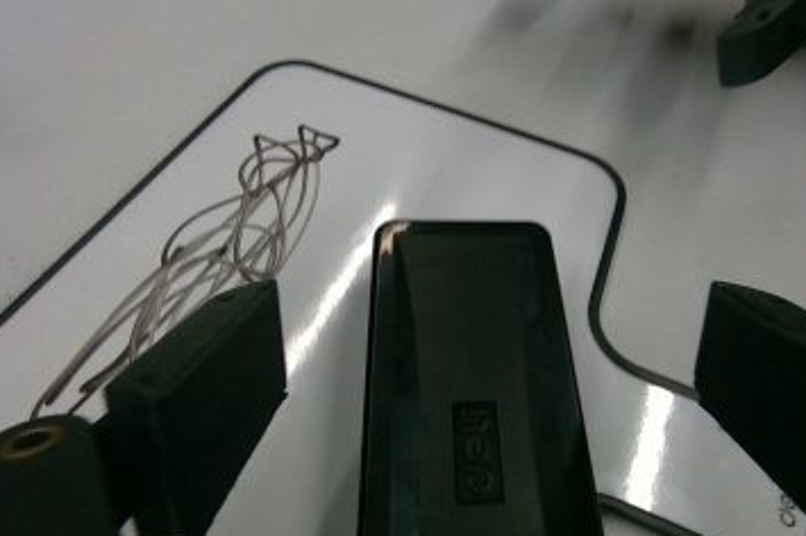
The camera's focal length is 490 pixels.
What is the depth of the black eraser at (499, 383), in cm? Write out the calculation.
True size ≈ 4.7 cm
Edge pixels: (366, 383), (575, 383)
Apparent size = 575 - 366 = 209 px
Distance from the camera = focal length · true size / apparent size = 490 · 4.7 / 209 = 11.0 cm
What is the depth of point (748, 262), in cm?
17.7
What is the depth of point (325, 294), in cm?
15.5
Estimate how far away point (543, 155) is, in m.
0.195
